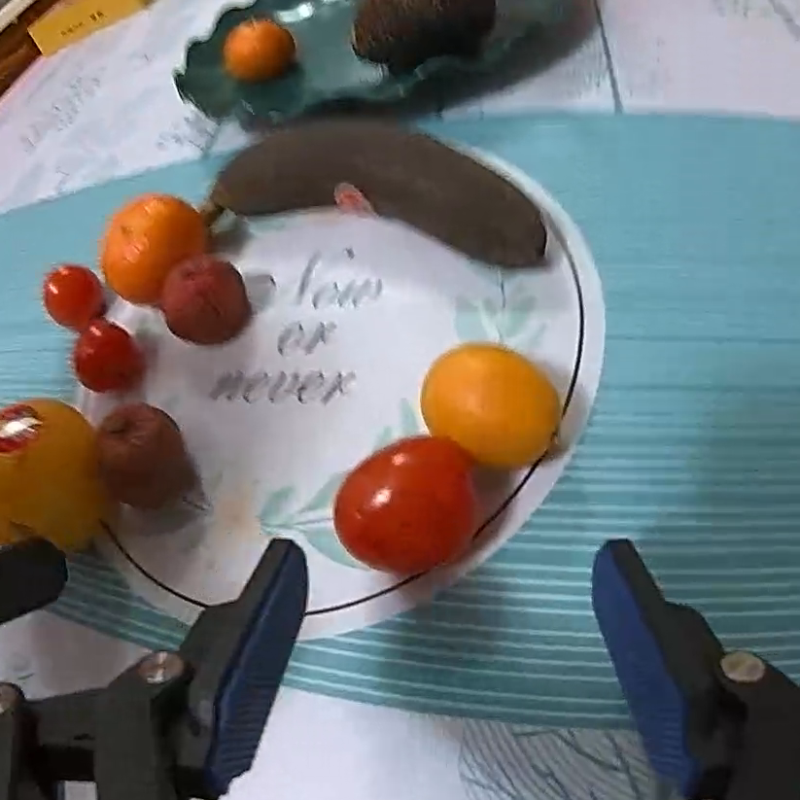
In a NumPy image array indexed as img[row, col] with row 0 at the top, is the row index of the tangerine @ 258,48 larger than that of the yellow tomato @ 492,403?
Answer: no
If the image were spun half a turn in its own plane, would the avocado lie to the left or right of the tangerine @ 258,48?
Answer: left
After a horizontal mirror of the image, is the orange @ 31,471 found to the right or left of the tangerine @ 258,48?
Answer: right
To touch the yellow tomato @ 492,403, would the camera have to travel farther than the avocado is from it?
Answer: no
In standard image coordinates, where y grows downward, which of the orange @ 31,471 or the avocado has the smaller y value?
Answer: the avocado
Sliding the camera sideways to get the orange @ 31,471 out of the shot quickest, which way should it move, left or right?
Answer: right
